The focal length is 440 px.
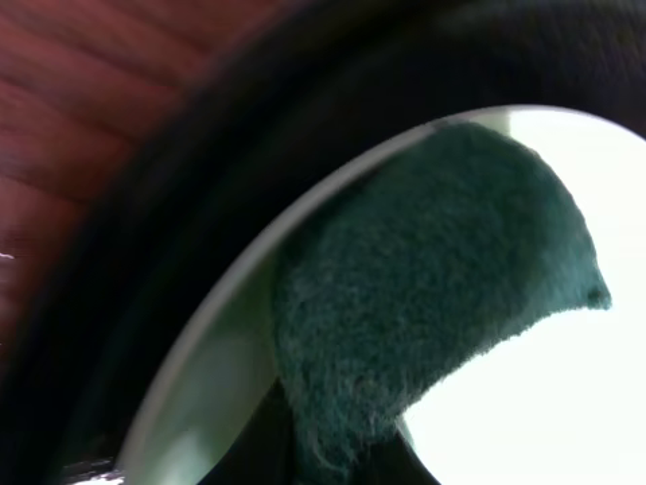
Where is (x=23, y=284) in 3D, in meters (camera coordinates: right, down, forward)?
(-0.057, 0.008, 0.082)

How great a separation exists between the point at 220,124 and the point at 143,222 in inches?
0.99

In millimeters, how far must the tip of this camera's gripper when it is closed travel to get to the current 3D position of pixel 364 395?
25

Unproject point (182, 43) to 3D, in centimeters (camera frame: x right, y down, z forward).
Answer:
(-2.8, -4.0, 8.7)

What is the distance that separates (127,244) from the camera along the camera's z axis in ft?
0.280

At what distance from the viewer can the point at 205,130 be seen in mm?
89

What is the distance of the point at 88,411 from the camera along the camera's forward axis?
8.6 cm

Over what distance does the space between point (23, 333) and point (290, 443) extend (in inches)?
2.18

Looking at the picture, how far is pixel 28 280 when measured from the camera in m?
0.082

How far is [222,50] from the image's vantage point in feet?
0.294

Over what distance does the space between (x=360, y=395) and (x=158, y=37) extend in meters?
0.077

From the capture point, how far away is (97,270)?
84 mm

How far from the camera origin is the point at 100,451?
0.290ft

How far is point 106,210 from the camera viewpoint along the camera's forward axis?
0.278 feet

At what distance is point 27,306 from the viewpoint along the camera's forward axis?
0.082 m

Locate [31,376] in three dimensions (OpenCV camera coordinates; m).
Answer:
(-0.055, 0.026, 0.082)

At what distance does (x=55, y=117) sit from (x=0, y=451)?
0.064 metres

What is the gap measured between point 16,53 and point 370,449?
8.9 centimetres

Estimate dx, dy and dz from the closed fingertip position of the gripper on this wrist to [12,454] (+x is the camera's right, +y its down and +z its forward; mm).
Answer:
(-58, 7, -12)
